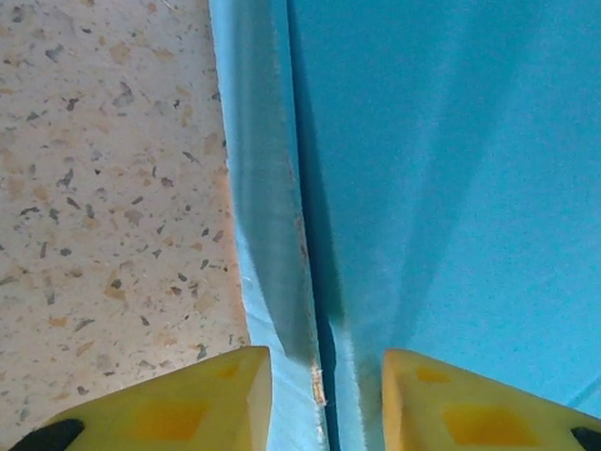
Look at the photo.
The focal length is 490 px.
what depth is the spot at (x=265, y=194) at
Somewhere near 0.096 meters.
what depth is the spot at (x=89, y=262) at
Somewhere near 0.098 meters.
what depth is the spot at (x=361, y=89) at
Somewhere near 0.093 meters.
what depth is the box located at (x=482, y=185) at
Somewhere near 0.115 meters.
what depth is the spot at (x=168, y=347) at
Somewhere near 0.109 meters.
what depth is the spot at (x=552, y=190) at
Somewhere near 0.132 meters.
